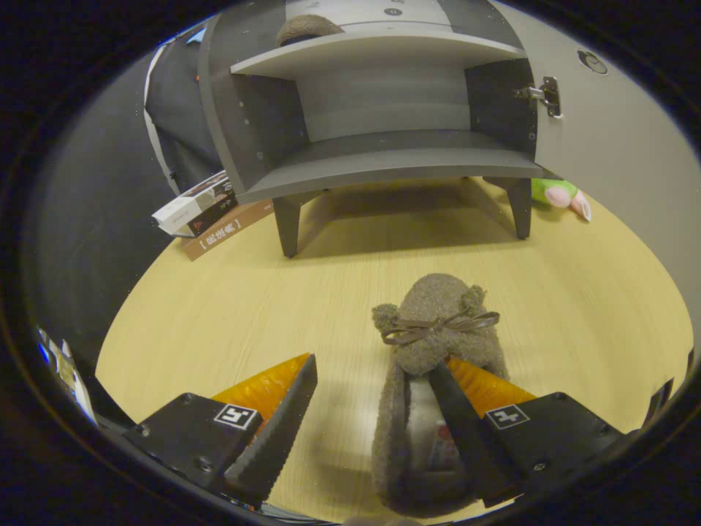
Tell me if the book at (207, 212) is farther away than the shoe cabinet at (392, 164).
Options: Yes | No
Yes
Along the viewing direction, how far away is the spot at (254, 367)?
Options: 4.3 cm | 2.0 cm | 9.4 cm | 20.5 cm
20.5 cm
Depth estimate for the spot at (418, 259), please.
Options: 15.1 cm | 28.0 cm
28.0 cm
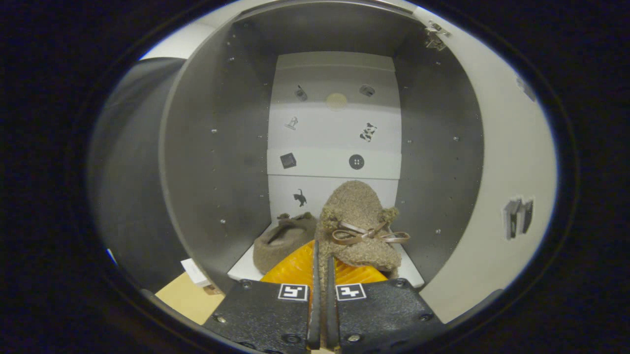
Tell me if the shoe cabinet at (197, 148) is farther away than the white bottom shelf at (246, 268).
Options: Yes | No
No
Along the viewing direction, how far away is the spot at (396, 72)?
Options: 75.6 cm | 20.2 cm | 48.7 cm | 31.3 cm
31.3 cm
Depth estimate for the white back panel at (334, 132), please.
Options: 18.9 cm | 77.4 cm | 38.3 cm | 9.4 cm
38.3 cm
